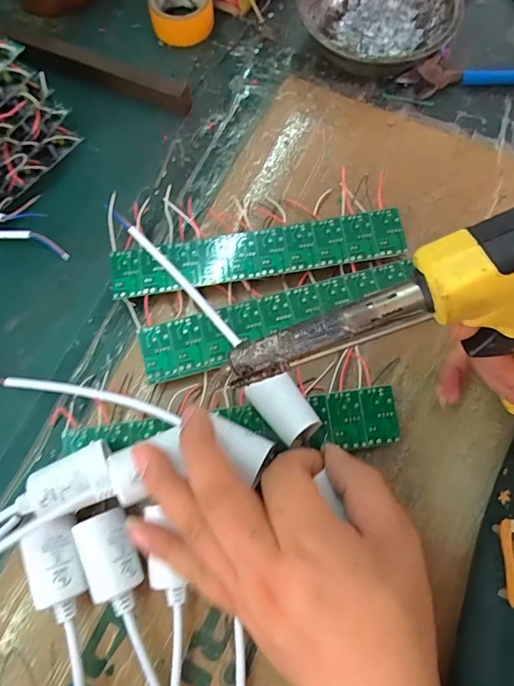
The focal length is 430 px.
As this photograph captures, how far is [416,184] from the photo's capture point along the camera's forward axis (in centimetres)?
32.7

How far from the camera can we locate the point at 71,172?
34.1cm

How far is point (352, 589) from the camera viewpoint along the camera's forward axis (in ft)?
0.552

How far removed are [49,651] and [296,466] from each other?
18.6cm

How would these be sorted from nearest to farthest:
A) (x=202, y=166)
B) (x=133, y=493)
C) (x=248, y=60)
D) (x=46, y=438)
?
(x=133, y=493) < (x=46, y=438) < (x=202, y=166) < (x=248, y=60)

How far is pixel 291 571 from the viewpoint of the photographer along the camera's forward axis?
0.173m

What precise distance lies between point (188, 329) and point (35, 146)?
198 mm

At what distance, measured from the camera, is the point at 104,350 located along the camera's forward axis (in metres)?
0.298

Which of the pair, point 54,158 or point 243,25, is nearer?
point 54,158

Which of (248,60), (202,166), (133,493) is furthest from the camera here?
(248,60)

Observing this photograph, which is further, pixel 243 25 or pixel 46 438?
pixel 243 25

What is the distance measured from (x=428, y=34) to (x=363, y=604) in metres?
0.423

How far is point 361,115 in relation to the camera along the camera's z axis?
0.350 metres

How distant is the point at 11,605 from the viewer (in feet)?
0.822

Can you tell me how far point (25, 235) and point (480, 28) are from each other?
1.392 ft

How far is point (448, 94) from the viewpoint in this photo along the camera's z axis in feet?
1.170

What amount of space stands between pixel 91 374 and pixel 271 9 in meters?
0.354

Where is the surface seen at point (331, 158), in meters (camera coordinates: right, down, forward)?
(0.059, -0.146, 0.336)

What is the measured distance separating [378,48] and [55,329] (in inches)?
13.77

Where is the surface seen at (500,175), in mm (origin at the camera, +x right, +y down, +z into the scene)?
(189, -130, 331)

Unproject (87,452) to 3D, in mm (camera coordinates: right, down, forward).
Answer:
(-95, 62, 239)

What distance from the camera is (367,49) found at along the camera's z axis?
0.364 metres
